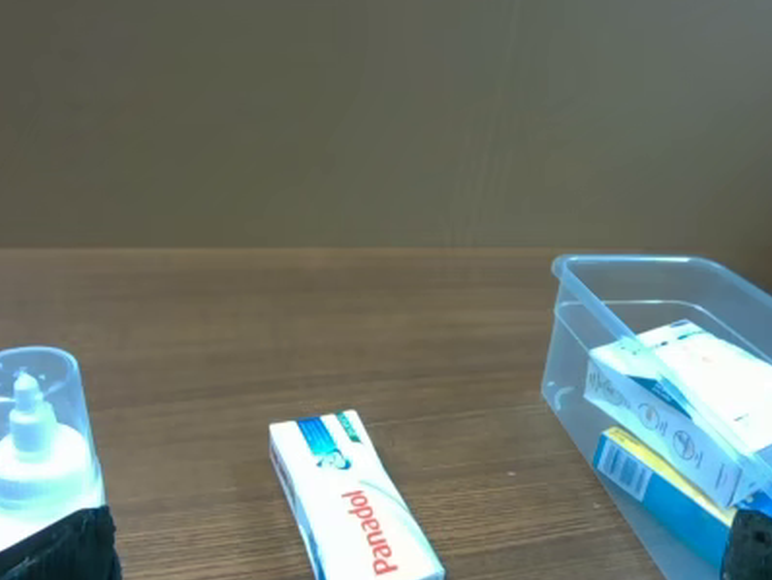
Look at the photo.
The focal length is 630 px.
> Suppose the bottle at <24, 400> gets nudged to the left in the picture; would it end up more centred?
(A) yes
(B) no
(B) no
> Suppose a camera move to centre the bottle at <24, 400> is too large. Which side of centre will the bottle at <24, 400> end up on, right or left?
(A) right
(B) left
(A) right
